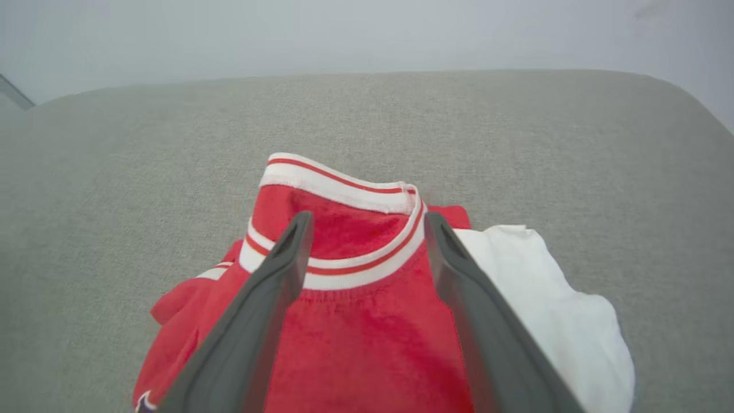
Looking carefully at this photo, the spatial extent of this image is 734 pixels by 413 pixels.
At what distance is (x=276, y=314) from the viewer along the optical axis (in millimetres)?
73

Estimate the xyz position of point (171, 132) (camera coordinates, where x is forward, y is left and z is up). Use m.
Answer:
(0.334, 0.236, 0.086)

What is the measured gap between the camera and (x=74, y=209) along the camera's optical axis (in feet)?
0.90

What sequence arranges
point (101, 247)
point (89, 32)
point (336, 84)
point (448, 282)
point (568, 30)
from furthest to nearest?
1. point (89, 32)
2. point (568, 30)
3. point (336, 84)
4. point (101, 247)
5. point (448, 282)

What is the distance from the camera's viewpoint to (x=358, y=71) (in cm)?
53.9

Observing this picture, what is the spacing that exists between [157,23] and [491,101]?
0.62 m

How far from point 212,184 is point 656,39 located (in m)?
0.68

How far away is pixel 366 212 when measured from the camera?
180 millimetres

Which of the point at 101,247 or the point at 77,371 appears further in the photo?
the point at 101,247

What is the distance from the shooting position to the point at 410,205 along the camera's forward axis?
0.19m

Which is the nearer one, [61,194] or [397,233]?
[397,233]

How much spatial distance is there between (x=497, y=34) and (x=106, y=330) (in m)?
0.62

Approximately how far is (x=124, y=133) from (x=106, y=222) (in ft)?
0.51

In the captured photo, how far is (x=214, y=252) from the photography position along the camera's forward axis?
223 mm

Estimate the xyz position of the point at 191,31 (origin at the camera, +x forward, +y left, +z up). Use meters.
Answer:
(0.523, 0.336, 0.331)

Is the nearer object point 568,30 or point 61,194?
point 61,194

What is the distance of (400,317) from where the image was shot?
156 mm

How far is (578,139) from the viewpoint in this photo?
0.26 meters

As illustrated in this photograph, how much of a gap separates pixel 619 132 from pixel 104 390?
1.579ft

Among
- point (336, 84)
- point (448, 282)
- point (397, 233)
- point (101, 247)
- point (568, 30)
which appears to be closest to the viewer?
point (448, 282)

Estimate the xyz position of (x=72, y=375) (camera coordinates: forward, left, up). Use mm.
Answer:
(188, 214, -126)

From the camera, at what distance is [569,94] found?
1.011ft

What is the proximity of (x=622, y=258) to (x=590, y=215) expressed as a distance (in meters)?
0.04
